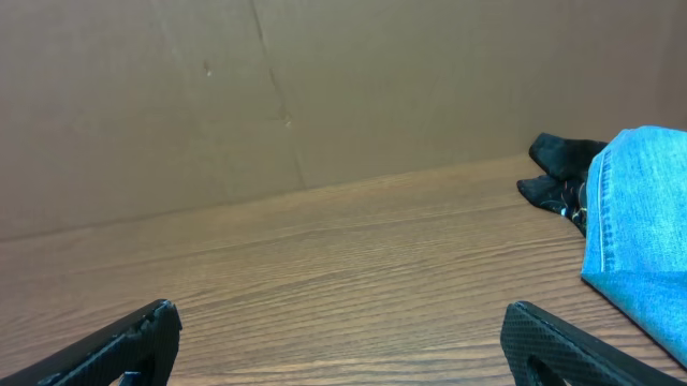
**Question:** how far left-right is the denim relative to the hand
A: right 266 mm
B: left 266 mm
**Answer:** A

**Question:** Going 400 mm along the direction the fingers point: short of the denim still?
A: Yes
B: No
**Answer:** B

